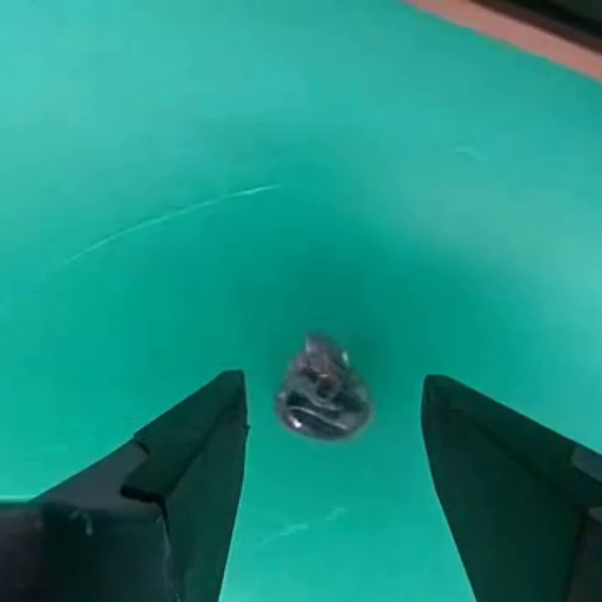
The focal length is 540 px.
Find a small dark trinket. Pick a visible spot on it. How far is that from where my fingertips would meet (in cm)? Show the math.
Where the fingertips would meet: pixel (339, 398), depth ≈ 10.9 cm
Small dark trinket: pixel (323, 397), depth ≈ 12.9 cm
Forward = object depth - fingertip depth = 12.9 - 10.9 = 2.0 cm
Right of the fingertips ≈ -0.2 cm
Down from the fingertips ≈ 0.3 cm
Straight-line distance = √(forward² + right² + down²) = √(2.0² + (-0.2)² + 0.3²) = 2.0 cm
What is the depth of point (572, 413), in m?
0.128
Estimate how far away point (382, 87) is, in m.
0.118
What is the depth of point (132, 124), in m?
0.122
